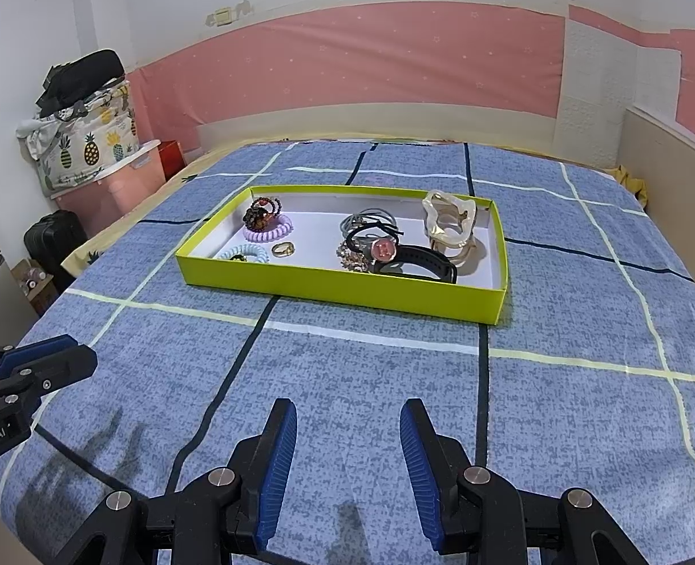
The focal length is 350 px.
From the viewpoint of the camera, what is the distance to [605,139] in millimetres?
1091

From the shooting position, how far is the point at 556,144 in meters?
1.21

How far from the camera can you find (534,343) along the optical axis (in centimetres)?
22.3

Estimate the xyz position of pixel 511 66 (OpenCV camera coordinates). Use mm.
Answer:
(642, -881, 1094)

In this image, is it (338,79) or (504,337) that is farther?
(338,79)

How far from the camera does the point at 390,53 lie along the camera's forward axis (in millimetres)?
1219

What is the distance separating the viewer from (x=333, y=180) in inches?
18.65

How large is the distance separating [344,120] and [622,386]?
1517 millimetres

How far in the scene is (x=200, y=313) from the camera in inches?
10.76

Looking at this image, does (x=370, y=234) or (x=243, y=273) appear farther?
(x=370, y=234)

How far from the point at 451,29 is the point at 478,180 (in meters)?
1.09

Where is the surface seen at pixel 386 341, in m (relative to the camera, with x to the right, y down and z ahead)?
(0.027, 0.040, 0.237)

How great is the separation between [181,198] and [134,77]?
1.72 meters

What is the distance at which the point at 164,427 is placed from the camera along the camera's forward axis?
187 millimetres

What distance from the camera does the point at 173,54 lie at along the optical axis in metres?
1.40

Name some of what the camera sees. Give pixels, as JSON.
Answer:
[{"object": "hair ties", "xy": [370, 226]}]

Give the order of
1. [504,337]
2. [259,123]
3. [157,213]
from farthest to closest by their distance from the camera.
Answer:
[259,123] > [157,213] > [504,337]

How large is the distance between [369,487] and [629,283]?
31.4cm
